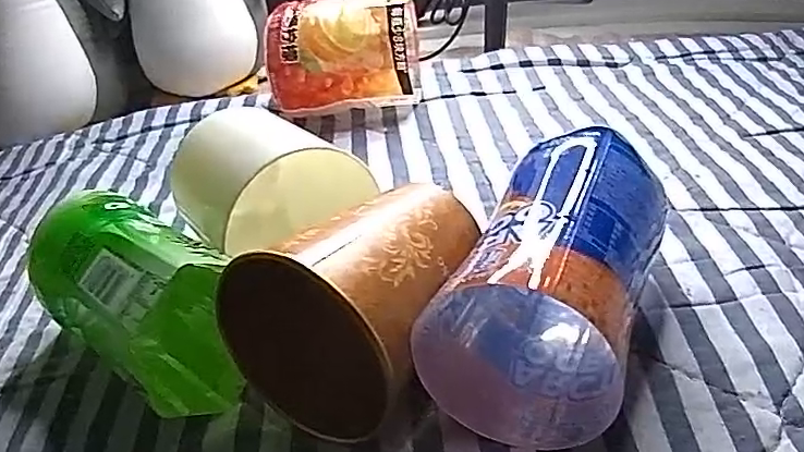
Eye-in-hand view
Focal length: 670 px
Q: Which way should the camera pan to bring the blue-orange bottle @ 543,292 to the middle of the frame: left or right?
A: right
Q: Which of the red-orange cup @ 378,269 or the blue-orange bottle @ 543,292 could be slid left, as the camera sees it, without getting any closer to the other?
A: the red-orange cup
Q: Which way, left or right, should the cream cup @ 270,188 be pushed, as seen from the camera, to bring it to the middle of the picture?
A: right
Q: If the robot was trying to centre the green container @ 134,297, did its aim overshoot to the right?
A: yes
